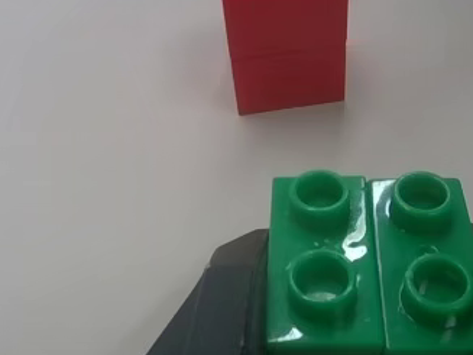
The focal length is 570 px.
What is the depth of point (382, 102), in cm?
16.9
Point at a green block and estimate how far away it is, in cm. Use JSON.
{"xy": [371, 289], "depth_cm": 7.9}
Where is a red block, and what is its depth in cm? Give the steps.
Pixel: (282, 12)
Opposite edges: (225, 21), (348, 3)
Span in the image = sqrt((348 - 225)^2 + (21 - 3)^2) = 124 px
Real span: about 3.2 cm
Distance from the camera = focal length * real span / span in the image = 570 * 3.2 / 124 = 14.7 cm
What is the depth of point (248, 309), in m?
0.069
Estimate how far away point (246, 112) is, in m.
0.169
